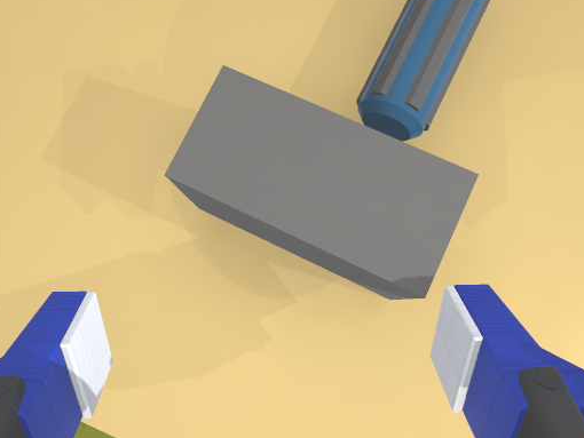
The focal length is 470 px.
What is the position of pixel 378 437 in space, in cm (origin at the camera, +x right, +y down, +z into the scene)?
(2.9, 7.3, 15.7)

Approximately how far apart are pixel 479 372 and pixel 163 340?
106mm

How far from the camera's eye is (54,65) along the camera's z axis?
7.20 inches

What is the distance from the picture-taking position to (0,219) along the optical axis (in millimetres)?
172

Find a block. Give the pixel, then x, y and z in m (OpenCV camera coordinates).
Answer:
(321, 185), at (0.008, -0.009, 0.126)

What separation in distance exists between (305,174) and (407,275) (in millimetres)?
37

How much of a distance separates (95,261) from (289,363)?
0.08 metres

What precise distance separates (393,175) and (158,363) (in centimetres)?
10.3

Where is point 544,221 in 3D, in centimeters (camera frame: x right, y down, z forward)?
(8.8, 0.1, 17.0)

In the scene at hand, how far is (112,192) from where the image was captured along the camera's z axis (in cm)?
17.3

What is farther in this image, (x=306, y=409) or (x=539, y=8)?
(x=539, y=8)

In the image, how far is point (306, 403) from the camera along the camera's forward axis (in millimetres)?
159

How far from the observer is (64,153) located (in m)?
0.18

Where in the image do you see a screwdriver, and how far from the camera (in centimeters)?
(428, 42), 15.6 centimeters

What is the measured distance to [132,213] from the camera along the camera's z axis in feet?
0.56

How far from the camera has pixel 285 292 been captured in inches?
6.54

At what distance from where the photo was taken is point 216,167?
0.416 feet
